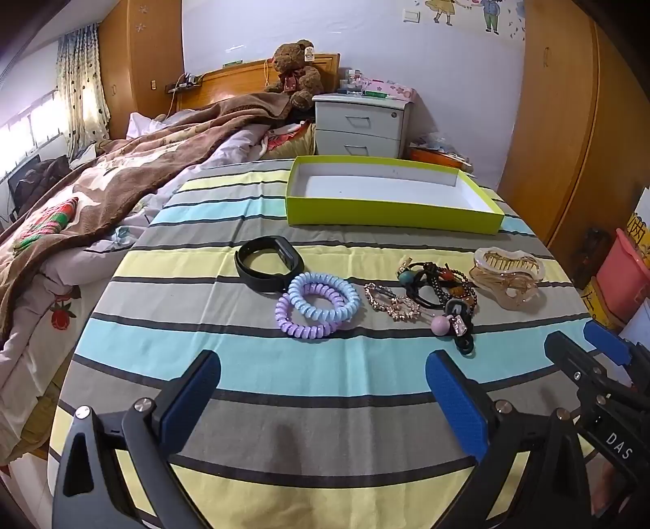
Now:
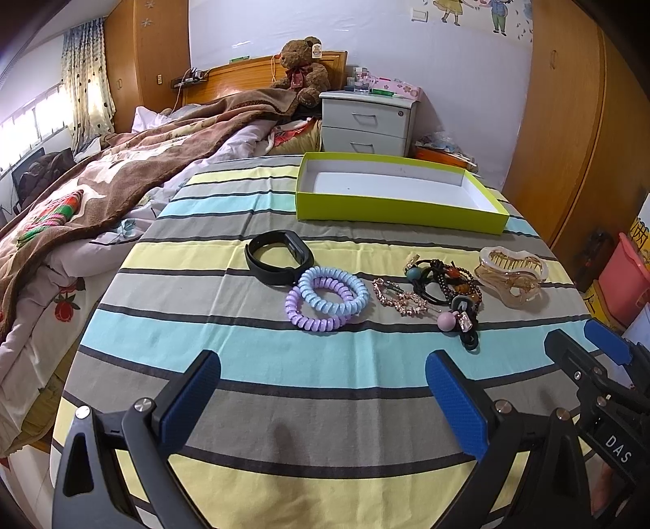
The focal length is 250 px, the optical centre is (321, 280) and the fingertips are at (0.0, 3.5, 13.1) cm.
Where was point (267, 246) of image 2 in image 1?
[257, 253]
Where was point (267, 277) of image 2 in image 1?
[257, 284]
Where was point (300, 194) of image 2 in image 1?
[290, 198]
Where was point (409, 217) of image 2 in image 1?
[402, 219]
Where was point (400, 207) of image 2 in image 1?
[392, 210]
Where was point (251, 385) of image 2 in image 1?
[241, 394]
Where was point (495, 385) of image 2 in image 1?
[491, 389]
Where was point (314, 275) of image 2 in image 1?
[304, 281]
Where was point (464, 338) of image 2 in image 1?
[459, 342]
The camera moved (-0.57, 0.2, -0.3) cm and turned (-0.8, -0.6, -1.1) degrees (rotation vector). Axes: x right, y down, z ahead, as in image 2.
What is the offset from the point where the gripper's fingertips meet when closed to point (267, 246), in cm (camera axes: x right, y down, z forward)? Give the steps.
In image 1: (257, 253)
Lens distortion: small
Corrected for the turn = (257, 253) rotated by (0.8, 0.6, 1.1) degrees = (260, 248)
Parallax in x = 260 - 267 = -7 px, too small to triangulate
Depth ≈ 24.4 cm
Right of the camera = (x - centre x) · depth / focal length = (267 - 321) · 24.4 / 250 = -5.3 cm
Down from the camera = (y - centre y) · depth / focal length = (246 - 280) · 24.4 / 250 = -3.3 cm
Offset = (right, down, depth) - fingertips = (-5.3, -3.3, 24.4) - (0.0, 3.5, 13.1) = (-5.3, -6.8, 11.3) cm
Would closing now pinch that exact spot? no
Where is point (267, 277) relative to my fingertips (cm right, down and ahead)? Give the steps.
In image 1: (257, 284)
Lens distortion: small
Corrected for the turn = (257, 284) rotated by (0.8, 0.6, 1.1) degrees = (260, 279)
Parallax in x = 260 - 267 = -7 px, too small to triangulate
Depth ≈ 20.5 cm
Right of the camera = (x - centre x) · depth / focal length = (267 - 321) · 20.5 / 250 = -4.4 cm
Down from the camera = (y - centre y) · depth / focal length = (277 - 280) · 20.5 / 250 = -0.2 cm
Offset = (right, down, depth) - fingertips = (-4.4, -0.2, 20.5) - (0.0, 3.5, 13.1) = (-4.4, -3.7, 7.4) cm
Would closing now pinch that exact spot? no
